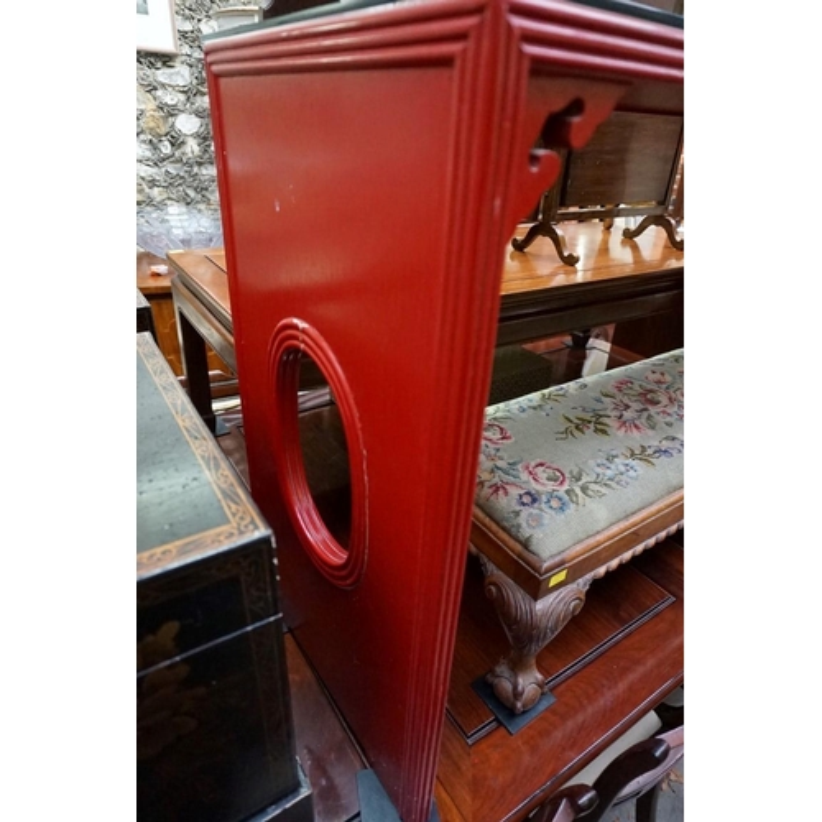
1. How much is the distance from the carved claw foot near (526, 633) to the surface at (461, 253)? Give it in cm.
76.7
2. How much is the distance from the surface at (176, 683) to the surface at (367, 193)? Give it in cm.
58.4
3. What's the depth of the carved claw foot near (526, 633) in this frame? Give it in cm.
122.4
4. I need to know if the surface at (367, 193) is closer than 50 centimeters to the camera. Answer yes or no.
No
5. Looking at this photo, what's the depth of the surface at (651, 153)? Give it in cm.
167.3
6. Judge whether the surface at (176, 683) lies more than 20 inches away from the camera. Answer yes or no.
Yes
